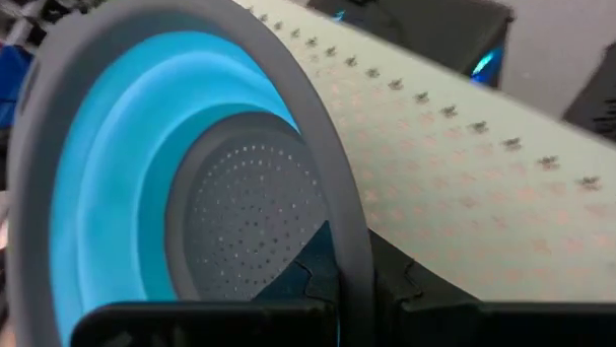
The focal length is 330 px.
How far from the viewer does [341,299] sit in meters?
0.075

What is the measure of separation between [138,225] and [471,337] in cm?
18.9

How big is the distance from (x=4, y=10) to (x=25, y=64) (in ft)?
1.033

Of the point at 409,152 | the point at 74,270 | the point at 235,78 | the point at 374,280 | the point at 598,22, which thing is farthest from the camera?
the point at 598,22

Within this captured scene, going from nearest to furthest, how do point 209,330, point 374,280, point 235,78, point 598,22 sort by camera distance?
point 209,330
point 374,280
point 235,78
point 598,22

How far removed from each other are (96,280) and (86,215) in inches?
1.39

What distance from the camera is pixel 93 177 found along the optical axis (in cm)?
17.7

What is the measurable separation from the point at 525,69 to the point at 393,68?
961mm

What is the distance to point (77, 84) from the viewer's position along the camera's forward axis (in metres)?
0.154

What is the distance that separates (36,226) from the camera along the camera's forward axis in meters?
0.169

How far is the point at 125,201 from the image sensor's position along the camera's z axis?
0.598ft

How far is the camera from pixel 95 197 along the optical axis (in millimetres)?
179

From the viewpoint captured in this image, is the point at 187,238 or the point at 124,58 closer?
the point at 124,58

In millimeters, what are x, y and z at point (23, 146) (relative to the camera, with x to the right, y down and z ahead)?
(-142, -13, 162)

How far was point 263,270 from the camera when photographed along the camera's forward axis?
15.9cm

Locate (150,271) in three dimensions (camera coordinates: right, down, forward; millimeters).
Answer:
(-89, 55, 184)

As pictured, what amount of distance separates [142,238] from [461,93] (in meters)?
0.279

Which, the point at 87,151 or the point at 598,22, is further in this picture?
the point at 598,22

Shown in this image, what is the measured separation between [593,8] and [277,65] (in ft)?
4.383

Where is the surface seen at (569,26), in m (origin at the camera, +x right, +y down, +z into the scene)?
(0.805, -0.451, 1.009)

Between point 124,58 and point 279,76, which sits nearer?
point 279,76

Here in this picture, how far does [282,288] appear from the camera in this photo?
0.062 m

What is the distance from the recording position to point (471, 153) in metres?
0.284
